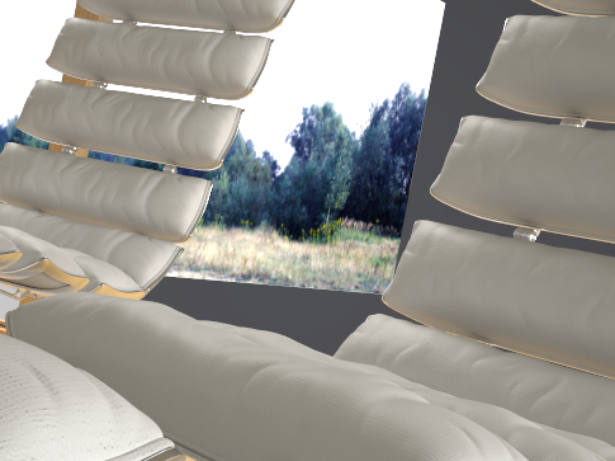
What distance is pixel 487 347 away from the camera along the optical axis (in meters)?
1.28

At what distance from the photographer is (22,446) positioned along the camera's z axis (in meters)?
0.42

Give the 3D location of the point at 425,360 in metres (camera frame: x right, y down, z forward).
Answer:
(0.13, 0.15, 1.29)

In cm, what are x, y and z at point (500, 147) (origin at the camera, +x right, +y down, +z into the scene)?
(24, -10, 141)

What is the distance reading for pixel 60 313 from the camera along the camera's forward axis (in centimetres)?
104

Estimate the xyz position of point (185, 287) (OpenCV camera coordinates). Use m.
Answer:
(-0.30, 0.14, 2.77)

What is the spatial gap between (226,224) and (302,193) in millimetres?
211

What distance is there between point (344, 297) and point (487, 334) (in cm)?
127

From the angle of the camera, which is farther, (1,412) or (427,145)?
(427,145)

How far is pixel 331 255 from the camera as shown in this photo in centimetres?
264

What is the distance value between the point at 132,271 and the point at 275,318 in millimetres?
703

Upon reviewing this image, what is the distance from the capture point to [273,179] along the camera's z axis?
2701mm

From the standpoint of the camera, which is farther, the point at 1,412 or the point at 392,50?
the point at 392,50

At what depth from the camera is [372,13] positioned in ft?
8.62

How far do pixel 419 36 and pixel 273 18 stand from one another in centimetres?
48

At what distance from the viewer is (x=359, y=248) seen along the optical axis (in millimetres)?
2616

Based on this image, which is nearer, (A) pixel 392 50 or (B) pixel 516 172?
(B) pixel 516 172

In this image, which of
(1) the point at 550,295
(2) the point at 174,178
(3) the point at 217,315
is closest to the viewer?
(1) the point at 550,295

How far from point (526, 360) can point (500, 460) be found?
1.64 ft

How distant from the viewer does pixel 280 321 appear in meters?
2.68

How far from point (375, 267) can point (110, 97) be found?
28.8 inches

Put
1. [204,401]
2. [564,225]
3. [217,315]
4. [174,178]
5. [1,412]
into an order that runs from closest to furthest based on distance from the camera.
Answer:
[1,412] → [204,401] → [564,225] → [174,178] → [217,315]

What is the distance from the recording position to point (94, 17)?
9.44ft
